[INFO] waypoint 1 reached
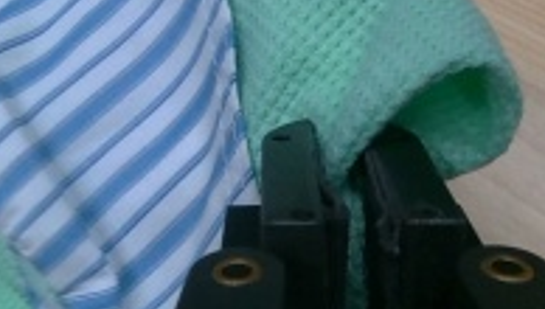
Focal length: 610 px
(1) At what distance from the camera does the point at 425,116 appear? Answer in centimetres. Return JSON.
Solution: {"answer_cm": 9.7}
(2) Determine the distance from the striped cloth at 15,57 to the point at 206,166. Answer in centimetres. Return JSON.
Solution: {"answer_cm": 4.8}
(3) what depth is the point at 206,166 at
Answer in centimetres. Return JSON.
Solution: {"answer_cm": 12.4}
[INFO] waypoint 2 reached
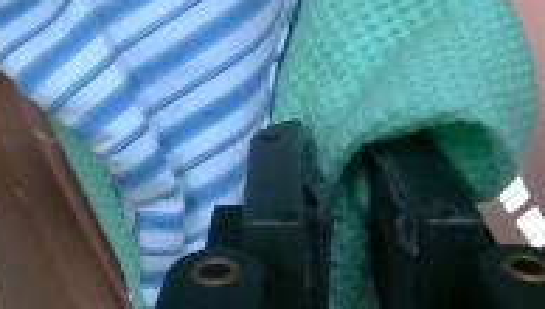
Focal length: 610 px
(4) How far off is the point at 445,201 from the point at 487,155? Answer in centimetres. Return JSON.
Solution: {"answer_cm": 1.8}
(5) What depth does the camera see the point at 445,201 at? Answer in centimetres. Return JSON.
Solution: {"answer_cm": 7.3}
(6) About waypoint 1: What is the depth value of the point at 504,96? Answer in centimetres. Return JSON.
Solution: {"answer_cm": 9.1}
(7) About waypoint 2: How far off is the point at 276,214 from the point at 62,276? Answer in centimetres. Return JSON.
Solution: {"answer_cm": 15.2}
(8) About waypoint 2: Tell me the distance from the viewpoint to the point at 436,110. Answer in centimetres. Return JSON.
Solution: {"answer_cm": 7.8}
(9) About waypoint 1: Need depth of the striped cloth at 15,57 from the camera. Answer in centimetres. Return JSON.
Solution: {"answer_cm": 13.1}
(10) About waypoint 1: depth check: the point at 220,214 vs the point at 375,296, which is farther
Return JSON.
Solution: {"answer": "point at 220,214"}
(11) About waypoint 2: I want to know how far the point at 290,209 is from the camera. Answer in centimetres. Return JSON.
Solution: {"answer_cm": 7.3}
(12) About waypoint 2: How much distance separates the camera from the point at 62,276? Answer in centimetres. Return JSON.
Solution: {"answer_cm": 20.4}
